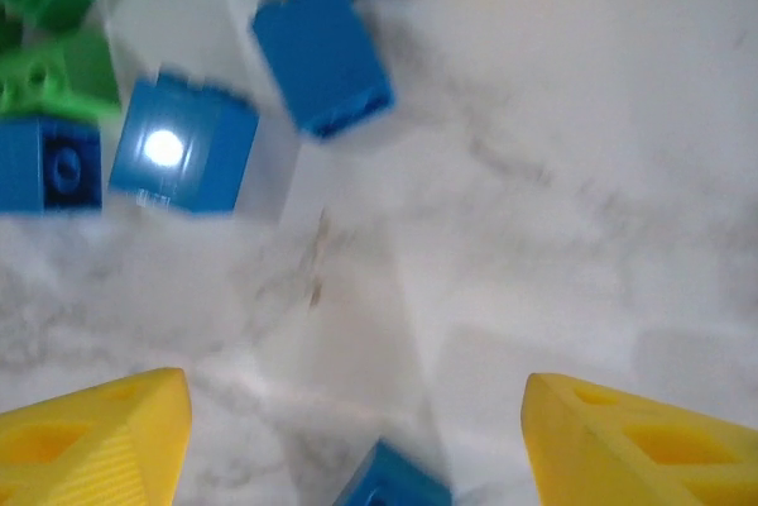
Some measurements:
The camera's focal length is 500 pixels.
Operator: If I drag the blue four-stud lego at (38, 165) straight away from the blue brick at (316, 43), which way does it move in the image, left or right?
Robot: left
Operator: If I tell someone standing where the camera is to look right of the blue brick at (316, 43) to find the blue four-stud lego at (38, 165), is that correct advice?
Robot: no
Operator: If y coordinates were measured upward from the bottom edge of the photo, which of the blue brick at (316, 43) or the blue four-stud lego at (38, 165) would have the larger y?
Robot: the blue brick
